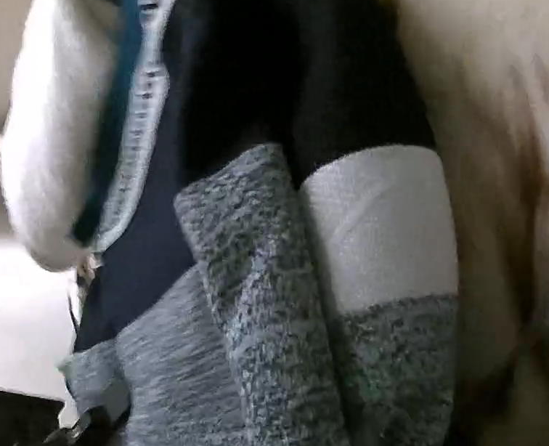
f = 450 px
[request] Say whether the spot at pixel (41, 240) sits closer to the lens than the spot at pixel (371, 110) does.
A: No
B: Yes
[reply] A
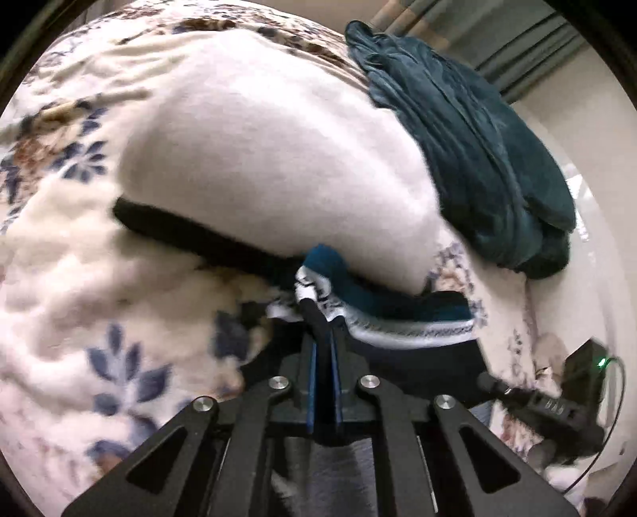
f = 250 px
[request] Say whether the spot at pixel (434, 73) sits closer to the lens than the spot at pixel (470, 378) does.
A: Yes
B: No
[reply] B
